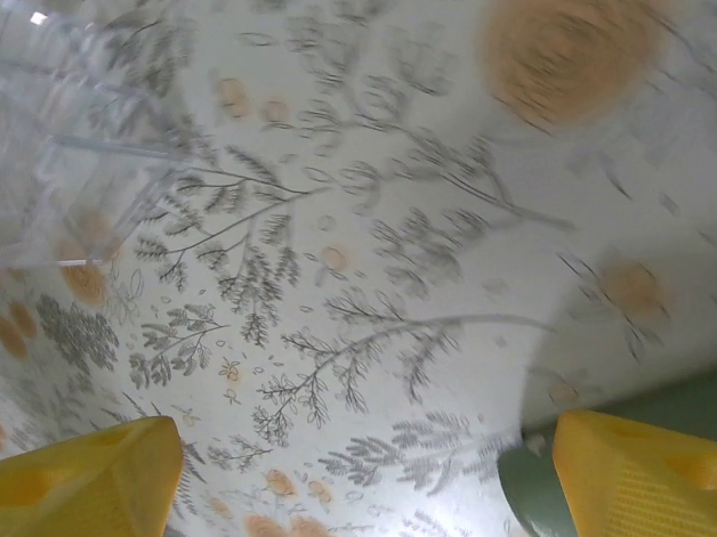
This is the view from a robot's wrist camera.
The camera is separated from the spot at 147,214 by 20.5 centimeters.
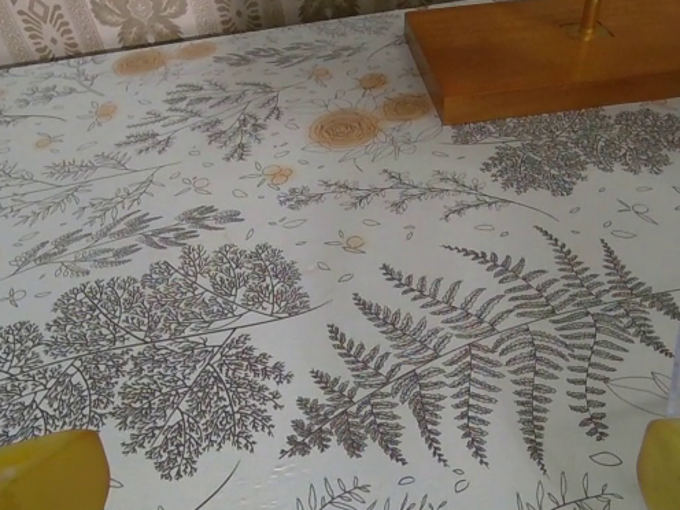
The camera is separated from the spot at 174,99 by 34.9 centimeters.
